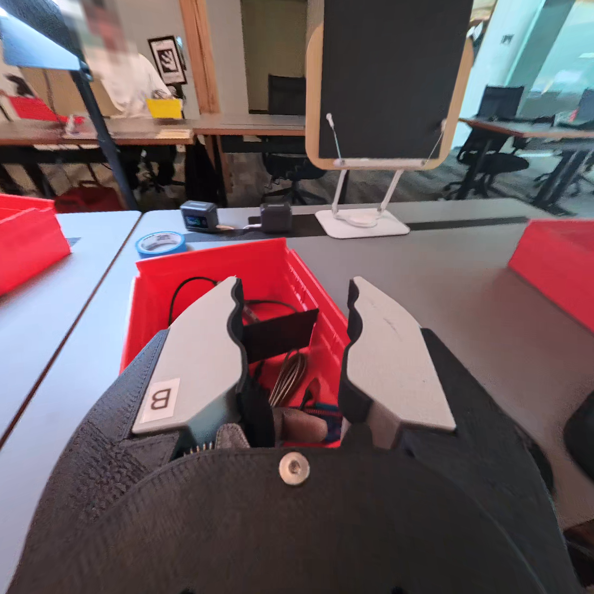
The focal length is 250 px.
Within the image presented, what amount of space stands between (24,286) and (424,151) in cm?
83.1

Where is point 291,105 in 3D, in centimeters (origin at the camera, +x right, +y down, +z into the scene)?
(-4.6, -163.6, 212.4)

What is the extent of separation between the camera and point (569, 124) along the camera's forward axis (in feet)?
6.702

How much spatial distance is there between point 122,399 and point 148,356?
17mm

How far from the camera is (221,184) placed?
2001mm

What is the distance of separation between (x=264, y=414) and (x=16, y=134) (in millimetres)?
2156

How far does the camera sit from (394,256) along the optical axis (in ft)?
1.857

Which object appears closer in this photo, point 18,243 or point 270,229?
point 18,243

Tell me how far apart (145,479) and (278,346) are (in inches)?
10.97

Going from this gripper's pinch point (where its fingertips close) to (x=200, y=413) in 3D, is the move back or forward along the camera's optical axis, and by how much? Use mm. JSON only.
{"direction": "back", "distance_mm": 88}

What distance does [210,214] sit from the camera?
0.577 metres

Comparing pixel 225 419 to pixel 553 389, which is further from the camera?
pixel 553 389

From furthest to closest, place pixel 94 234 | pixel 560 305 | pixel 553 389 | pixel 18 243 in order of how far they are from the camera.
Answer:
1. pixel 94 234
2. pixel 560 305
3. pixel 18 243
4. pixel 553 389

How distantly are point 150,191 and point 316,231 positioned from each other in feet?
8.316

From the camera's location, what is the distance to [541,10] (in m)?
3.715

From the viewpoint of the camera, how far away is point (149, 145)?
1.477m

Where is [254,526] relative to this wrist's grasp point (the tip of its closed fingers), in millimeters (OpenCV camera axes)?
(-6, 43, -113)

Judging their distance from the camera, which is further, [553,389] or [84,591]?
[553,389]

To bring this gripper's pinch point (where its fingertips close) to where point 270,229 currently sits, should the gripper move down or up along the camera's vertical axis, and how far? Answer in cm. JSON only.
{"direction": "up", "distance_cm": 16.1}

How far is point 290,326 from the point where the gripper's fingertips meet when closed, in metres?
0.158

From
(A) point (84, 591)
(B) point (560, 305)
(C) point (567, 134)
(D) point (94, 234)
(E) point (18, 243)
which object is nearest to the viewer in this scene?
(A) point (84, 591)

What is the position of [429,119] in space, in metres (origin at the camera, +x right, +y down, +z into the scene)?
(0.285, -0.383, 0.537)

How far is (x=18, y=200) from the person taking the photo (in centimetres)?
45.9

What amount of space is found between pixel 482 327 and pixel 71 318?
65.1cm

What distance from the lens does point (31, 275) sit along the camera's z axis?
44.7 cm

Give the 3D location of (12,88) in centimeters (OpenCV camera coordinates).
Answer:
(-201.0, -147.3, 175.9)

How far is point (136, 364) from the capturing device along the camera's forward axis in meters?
0.082
